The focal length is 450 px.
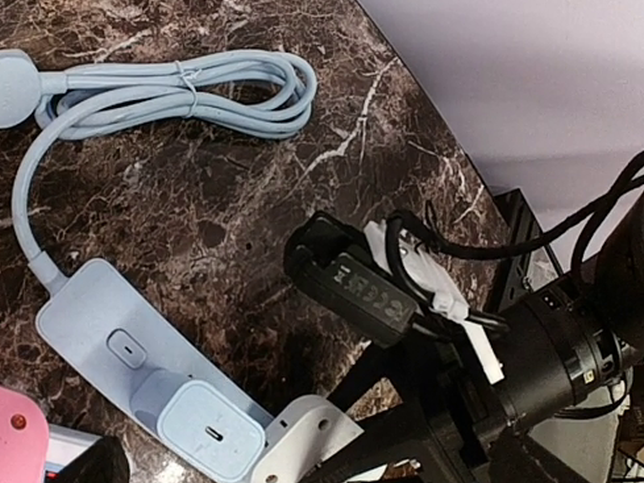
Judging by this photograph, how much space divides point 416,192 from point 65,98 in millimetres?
289

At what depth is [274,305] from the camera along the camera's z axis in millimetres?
266

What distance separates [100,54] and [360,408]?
0.276 metres

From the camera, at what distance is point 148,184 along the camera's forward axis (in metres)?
0.228

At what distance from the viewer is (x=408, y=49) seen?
1.606 ft

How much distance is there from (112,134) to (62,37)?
0.068 m

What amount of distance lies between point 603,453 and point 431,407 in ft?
2.316

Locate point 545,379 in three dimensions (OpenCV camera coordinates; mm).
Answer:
(94, 58, 168)

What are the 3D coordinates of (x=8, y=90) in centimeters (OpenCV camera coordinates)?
(-13.9, -6.7, 15.9)

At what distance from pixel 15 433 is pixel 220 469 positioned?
0.252ft

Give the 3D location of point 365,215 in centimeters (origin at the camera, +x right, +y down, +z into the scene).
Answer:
(3.2, -2.0, 33.6)

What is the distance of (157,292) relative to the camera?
22.0 cm

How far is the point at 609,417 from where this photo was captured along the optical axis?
2.146 feet

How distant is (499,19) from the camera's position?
41.8 centimetres

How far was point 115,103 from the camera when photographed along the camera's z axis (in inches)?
7.66

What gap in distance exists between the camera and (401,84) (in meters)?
0.416

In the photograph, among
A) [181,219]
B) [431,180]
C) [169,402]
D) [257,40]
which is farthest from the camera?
[431,180]

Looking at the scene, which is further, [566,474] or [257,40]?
[257,40]

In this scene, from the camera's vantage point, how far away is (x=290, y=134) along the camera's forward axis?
29.5cm

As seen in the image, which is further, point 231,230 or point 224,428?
point 231,230

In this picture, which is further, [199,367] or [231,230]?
[231,230]

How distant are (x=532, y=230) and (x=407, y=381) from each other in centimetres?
41.7

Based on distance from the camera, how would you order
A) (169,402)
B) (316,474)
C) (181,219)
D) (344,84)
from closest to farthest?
(169,402)
(316,474)
(181,219)
(344,84)
